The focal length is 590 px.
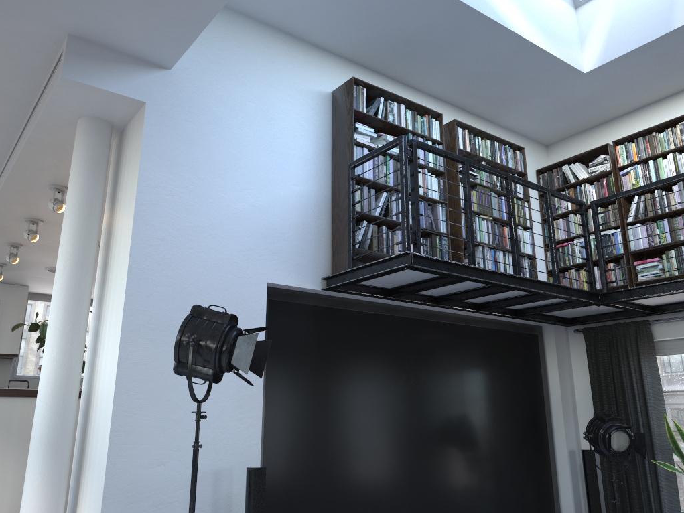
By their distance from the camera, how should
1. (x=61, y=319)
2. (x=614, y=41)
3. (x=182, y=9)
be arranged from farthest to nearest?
(x=614, y=41)
(x=61, y=319)
(x=182, y=9)

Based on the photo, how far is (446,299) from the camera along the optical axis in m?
5.04

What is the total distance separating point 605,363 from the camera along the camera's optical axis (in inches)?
230

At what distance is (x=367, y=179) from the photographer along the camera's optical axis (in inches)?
181

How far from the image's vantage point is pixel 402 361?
4974 millimetres

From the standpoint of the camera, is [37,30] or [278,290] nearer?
[37,30]

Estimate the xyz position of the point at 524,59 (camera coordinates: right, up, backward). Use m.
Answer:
(1.61, 1.74, -5.18)

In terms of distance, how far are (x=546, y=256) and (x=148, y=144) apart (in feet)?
14.1

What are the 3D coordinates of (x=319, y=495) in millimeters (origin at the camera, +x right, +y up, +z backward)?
(-160, -1681, -4242)

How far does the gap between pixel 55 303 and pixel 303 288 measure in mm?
1663

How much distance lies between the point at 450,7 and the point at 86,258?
323 centimetres

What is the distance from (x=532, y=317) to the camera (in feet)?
19.4

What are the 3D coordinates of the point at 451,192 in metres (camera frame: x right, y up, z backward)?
(0.98, 0.58, -5.33)

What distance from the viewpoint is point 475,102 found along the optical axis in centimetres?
588

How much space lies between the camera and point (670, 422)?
5.50m

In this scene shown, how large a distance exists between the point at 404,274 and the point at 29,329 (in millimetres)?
3384

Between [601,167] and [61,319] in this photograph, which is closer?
[61,319]

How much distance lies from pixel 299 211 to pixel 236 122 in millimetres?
803

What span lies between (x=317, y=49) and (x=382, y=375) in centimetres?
277

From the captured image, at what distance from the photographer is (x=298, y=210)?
4505 mm

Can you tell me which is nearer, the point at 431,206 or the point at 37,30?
the point at 37,30

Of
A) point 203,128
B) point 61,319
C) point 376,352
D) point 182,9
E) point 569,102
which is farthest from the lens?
point 569,102

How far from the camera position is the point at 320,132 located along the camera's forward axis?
4806mm
